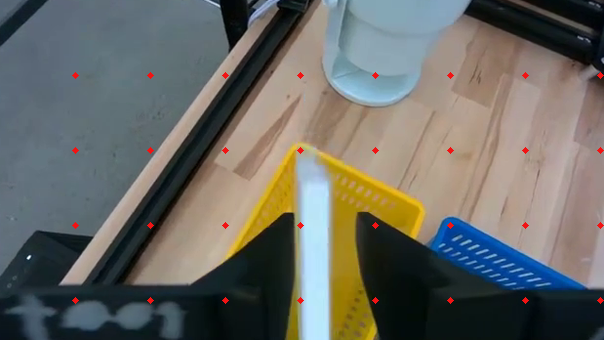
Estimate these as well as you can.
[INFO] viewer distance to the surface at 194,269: 26.7 centimetres
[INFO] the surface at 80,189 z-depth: 109.5 centimetres
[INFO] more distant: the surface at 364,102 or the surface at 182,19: the surface at 182,19
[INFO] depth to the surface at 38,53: 126.7 centimetres
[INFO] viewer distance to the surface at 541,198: 29.9 centimetres
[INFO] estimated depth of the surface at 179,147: 29.1 centimetres
